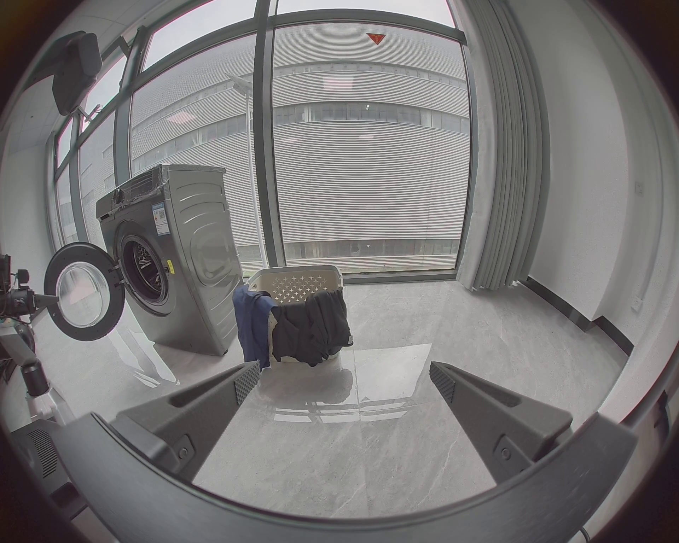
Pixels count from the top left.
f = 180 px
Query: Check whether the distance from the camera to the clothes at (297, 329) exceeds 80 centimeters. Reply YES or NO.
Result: NO.
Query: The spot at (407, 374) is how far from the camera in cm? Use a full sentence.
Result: The distance from the camera to the spot at (407, 374) comes out to 65.9 centimeters.
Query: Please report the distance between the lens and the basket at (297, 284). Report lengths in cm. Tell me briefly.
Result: The basket at (297, 284) is at a depth of 84.3 centimeters.
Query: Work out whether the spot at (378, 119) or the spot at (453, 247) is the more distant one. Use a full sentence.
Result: Of the two, the spot at (378, 119) and the spot at (453, 247), the farther is the spot at (453, 247).
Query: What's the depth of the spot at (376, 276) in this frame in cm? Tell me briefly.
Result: The scene depth at the spot at (376, 276) is 137.9 centimeters.
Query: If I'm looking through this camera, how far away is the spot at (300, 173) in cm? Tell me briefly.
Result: The spot at (300, 173) is at a depth of 112.5 centimeters.
